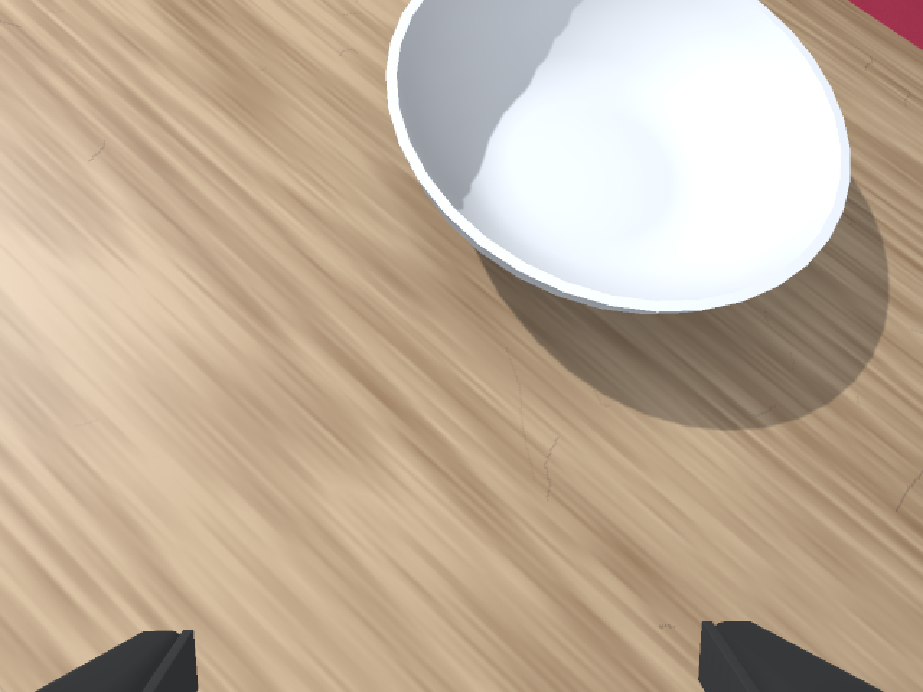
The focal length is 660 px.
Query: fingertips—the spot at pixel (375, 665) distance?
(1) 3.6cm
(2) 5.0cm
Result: (2) 5.0cm
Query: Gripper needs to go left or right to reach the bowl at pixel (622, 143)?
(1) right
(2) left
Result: (1) right
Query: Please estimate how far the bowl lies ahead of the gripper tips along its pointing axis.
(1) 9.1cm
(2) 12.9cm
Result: (2) 12.9cm
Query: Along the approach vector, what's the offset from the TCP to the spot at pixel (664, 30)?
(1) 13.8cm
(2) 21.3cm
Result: (1) 13.8cm
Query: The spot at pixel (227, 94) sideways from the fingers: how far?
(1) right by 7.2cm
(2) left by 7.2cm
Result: (2) left by 7.2cm
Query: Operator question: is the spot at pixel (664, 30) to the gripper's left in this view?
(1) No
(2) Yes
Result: (1) No
